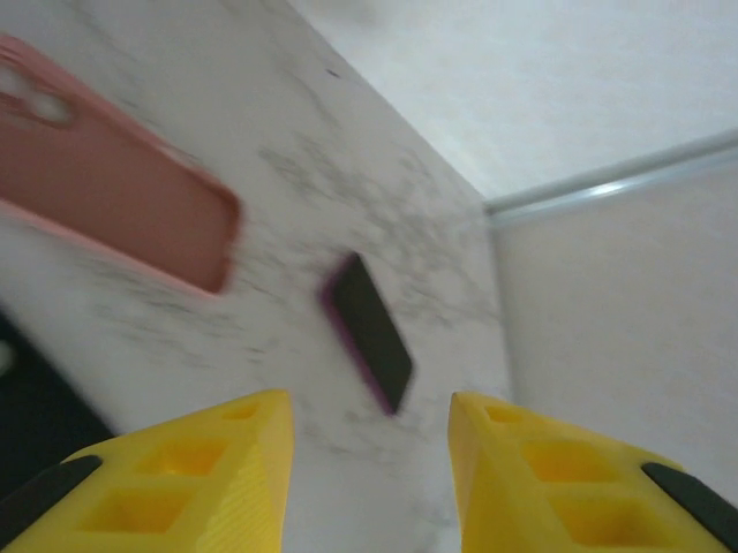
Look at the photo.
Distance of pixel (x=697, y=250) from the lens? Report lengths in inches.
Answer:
The camera is separated from pixel (x=697, y=250) by 26.5 in.
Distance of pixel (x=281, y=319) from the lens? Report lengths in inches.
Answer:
The camera is separated from pixel (x=281, y=319) by 12.6 in.
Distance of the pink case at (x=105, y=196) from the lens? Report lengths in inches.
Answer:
The camera is separated from the pink case at (x=105, y=196) by 8.9 in.
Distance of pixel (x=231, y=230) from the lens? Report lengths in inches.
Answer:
The camera is separated from pixel (x=231, y=230) by 11.5 in.
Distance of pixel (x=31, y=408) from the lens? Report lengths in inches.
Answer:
The camera is separated from pixel (x=31, y=408) by 7.2 in.
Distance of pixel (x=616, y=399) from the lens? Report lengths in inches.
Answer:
The camera is separated from pixel (x=616, y=399) by 27.1 in.
